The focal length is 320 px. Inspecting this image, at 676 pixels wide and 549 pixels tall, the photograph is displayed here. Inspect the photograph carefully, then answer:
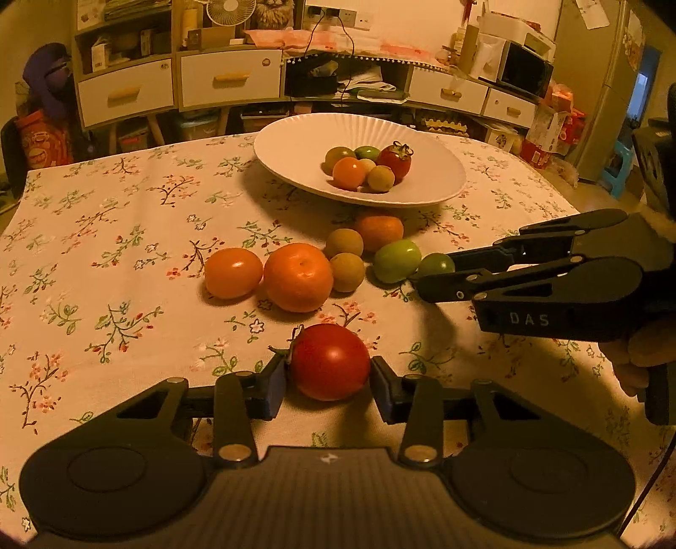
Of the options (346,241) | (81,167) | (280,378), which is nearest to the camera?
(280,378)

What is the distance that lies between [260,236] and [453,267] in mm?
124

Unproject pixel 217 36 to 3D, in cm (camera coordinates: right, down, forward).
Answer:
(-33.0, -75.5, 67.2)

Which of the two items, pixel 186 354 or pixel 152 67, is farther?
pixel 152 67

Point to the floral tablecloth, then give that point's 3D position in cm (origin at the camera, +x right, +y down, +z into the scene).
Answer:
(126, 236), at (-14.4, -3.8, 19.0)

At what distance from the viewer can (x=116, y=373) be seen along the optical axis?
4.94 inches

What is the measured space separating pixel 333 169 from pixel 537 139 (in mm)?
1596

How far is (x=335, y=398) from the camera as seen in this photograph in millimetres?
121

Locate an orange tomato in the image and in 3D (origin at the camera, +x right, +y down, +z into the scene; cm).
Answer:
[233,272], at (-4.8, -0.8, 15.7)

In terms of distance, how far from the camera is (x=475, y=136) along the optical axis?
1.230 m

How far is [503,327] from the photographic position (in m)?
0.118

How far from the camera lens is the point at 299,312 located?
159mm

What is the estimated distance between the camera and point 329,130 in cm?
29.0

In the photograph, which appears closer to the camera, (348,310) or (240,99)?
(348,310)

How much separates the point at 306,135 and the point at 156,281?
19.9 centimetres

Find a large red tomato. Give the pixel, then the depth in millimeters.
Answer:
(330, 360), 116 millimeters

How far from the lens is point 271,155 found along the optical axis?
232 millimetres

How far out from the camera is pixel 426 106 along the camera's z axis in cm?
102.6

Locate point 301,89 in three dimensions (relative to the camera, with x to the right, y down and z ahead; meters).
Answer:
(-0.084, -0.640, 0.861)

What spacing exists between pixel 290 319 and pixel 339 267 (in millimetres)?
38
